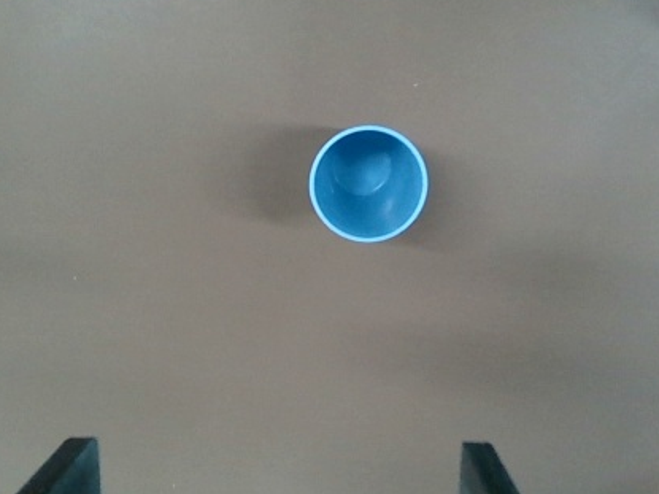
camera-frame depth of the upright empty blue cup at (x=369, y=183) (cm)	51.4
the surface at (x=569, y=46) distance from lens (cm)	48.6
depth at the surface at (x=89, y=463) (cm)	14.5
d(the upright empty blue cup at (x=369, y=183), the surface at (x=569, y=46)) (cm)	19.3
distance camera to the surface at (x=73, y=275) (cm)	54.1
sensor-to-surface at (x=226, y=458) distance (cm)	58.7
